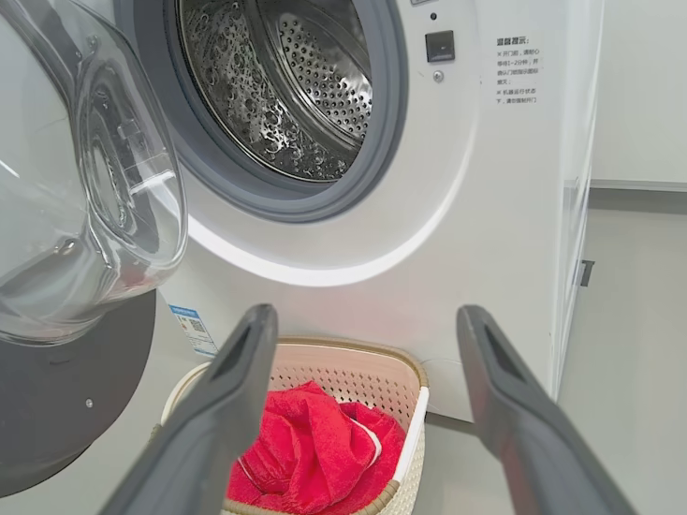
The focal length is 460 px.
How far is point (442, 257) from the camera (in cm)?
49.3
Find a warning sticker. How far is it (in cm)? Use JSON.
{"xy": [518, 53], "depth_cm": 34.9}
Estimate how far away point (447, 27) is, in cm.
37.8
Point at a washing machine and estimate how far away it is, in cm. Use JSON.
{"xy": [338, 224], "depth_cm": 55.6}
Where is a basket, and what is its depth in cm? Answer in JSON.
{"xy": [368, 374], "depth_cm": 63.8}
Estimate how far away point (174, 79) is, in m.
0.57
